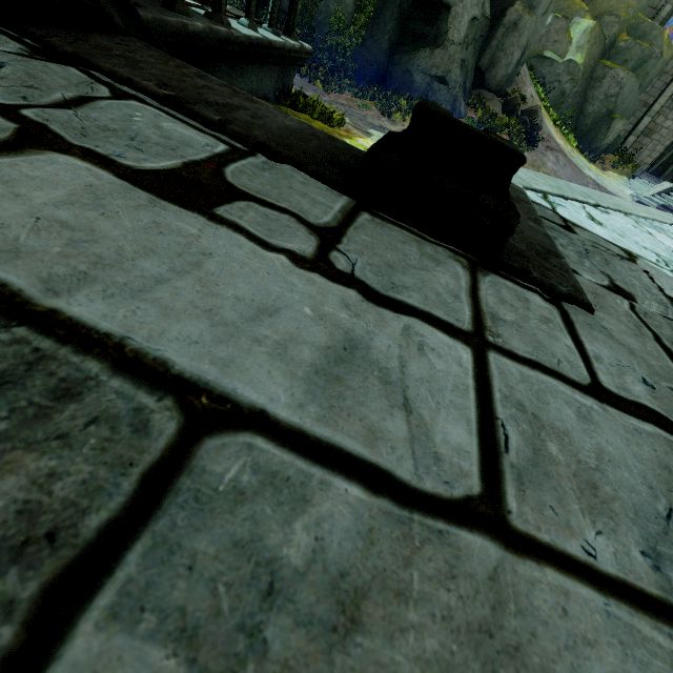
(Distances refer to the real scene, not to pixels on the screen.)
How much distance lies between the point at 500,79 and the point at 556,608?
19.9m

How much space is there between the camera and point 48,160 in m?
0.91

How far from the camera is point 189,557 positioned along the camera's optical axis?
16.6 inches

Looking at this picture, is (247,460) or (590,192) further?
(590,192)

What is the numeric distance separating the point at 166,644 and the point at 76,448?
268 millimetres

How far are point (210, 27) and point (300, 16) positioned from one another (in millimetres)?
12149

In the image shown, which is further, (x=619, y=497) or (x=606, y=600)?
(x=619, y=497)

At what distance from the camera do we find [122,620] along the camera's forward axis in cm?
36

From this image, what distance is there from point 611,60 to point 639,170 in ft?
30.0

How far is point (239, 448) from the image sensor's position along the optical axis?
54cm

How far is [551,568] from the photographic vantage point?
22.9 inches

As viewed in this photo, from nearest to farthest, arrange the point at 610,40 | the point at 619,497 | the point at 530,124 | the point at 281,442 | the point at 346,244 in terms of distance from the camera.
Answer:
the point at 281,442 < the point at 619,497 < the point at 346,244 < the point at 530,124 < the point at 610,40

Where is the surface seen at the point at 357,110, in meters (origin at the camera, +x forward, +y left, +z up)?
(11.02, -0.67, 7.38)

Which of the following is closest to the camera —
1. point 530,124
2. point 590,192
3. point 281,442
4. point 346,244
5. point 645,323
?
point 281,442

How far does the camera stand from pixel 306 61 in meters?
12.6

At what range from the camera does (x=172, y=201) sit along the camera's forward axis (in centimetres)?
97

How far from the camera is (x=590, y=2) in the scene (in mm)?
19891

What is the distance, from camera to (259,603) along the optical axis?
415mm

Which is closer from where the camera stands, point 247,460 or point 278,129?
point 247,460

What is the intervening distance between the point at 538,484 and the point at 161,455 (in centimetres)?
74

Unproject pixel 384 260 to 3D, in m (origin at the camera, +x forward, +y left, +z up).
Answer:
(1.17, -0.17, 0.27)

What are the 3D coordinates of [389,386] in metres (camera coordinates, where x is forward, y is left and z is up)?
(0.75, -0.12, -0.11)

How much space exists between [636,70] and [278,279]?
98.9ft
